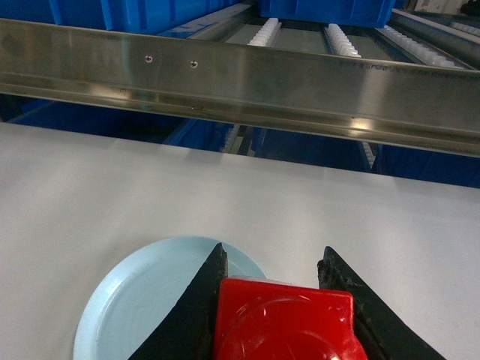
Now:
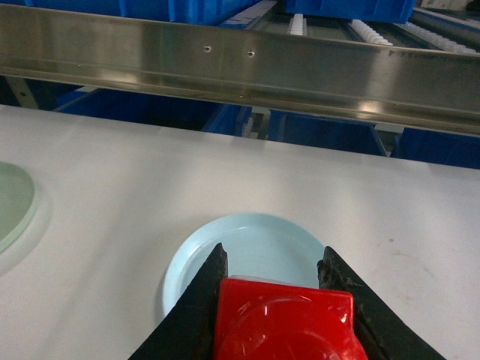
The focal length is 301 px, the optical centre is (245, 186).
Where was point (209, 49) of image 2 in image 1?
[150, 59]
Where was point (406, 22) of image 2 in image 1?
[385, 26]
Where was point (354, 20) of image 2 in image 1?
[330, 24]
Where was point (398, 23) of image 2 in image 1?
[376, 27]
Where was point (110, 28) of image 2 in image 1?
[44, 36]
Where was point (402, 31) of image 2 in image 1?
[381, 36]
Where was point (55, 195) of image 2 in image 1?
out of view
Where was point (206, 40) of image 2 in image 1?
[146, 49]
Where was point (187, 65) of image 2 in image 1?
[129, 76]
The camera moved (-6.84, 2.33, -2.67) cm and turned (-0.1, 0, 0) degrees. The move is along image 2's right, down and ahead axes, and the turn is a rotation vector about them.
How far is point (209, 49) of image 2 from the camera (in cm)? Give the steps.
In image 1: (150, 59)
Lens distortion: small
Corrected for the turn = (150, 59) rotated by (0.1, 0, 0) degrees = (150, 58)
Shift in x = 150 - 209 = -59 px
Pixels from centre = 150 - 245 = -95 px
Depth = (focal length · move right - pixels from centre · move ahead) / shift = (301 · (-6.84) - (-95) · (-2.67)) / (-59) = (-2058.84 - 253.65) / (-59) = -2312.49 / (-59) = 39.2 cm
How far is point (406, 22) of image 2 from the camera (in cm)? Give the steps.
In image 1: (385, 26)
Lens distortion: small
Corrected for the turn = (385, 26) rotated by (0.1, 0, 0) degrees = (385, 25)
Shift in x = 385 - 406 = -21 px
Pixels from centre = 385 - 245 = 140 px
Depth = (focal length · move right - pixels from centre · move ahead) / shift = (301 · (-6.84) - 140 · (-2.67)) / (-21) = (-2058.84 - (-373.8)) / (-21) = -1685.04 / (-21) = 80.2 cm
